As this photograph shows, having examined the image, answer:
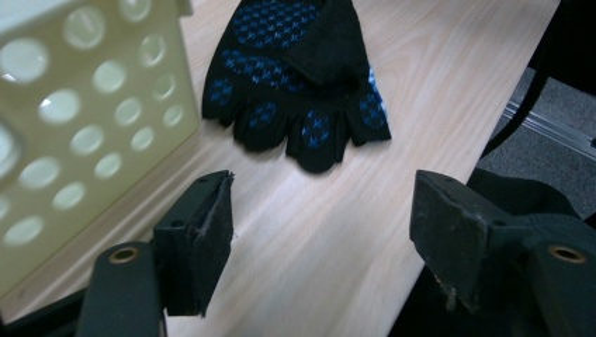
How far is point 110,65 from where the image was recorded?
85mm

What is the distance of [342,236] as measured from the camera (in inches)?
4.92

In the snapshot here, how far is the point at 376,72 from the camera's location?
18.0cm

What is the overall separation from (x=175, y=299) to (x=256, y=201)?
0.065m

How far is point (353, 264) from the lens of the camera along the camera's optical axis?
119mm

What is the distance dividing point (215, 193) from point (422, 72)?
0.507 ft

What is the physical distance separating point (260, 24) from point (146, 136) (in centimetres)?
9.6

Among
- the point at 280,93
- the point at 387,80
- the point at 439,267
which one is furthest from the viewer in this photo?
the point at 387,80

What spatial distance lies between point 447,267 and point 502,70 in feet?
0.564

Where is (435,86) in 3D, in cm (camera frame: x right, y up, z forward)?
(8.0, 4.8, 17.9)

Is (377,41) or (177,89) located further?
(377,41)

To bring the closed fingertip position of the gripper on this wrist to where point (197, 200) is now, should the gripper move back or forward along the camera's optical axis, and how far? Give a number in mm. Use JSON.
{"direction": "back", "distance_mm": 37}

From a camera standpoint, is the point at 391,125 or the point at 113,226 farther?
the point at 391,125

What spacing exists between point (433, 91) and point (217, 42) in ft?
0.427

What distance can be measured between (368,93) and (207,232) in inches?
4.43

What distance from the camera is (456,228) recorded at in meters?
0.074

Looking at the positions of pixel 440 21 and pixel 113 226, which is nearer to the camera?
pixel 113 226

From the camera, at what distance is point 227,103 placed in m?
0.142

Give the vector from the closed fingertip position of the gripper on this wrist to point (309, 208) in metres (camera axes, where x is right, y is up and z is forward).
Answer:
(-0.005, -0.009, 0.016)

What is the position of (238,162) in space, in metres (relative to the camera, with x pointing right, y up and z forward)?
(-0.027, 0.003, 0.139)

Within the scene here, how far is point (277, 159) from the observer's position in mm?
141

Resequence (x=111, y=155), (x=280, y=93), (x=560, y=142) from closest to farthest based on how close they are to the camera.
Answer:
(x=111, y=155) < (x=280, y=93) < (x=560, y=142)

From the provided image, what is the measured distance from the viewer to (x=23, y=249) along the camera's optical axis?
9.7 cm

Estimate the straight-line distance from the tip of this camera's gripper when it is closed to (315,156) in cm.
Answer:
2.9

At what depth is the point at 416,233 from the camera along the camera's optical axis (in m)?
0.093

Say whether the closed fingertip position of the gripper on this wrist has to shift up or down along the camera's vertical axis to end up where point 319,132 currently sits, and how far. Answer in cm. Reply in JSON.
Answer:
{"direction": "up", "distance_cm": 2.4}

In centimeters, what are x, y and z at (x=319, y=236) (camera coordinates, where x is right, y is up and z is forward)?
(0.9, -2.8, 12.4)
